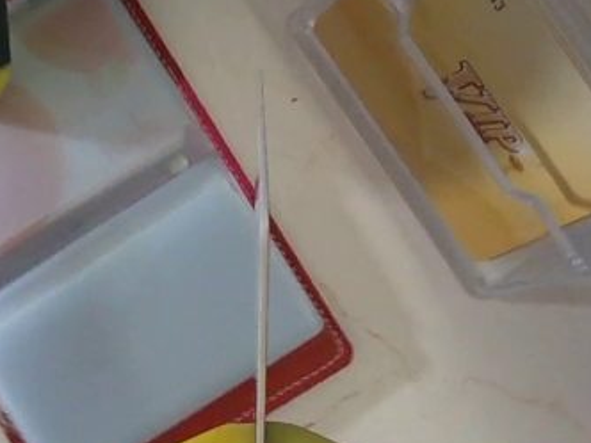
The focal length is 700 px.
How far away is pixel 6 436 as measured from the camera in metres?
0.213

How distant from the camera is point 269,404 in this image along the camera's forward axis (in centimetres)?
21.1

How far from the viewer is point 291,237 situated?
216 mm

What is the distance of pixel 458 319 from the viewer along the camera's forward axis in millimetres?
218

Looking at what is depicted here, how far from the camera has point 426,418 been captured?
0.715ft

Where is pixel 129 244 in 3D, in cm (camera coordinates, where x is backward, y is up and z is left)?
(-20.5, -0.7, 4.9)

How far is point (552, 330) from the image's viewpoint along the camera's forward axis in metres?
0.219

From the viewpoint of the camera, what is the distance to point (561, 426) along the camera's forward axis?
8.65 inches

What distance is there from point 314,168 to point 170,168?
44 mm

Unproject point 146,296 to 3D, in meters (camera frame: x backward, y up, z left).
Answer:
(-0.205, -0.022, 0.044)

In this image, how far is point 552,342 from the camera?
219mm

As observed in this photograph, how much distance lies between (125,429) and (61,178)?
0.252 feet

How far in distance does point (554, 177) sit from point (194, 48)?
11.1cm

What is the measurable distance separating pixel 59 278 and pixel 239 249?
2.13 inches

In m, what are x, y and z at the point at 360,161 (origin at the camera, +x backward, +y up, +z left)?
(-0.217, 0.019, -0.020)

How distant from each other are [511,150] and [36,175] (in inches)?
5.31

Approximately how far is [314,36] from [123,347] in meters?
0.110

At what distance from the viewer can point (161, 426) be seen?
0.673 feet
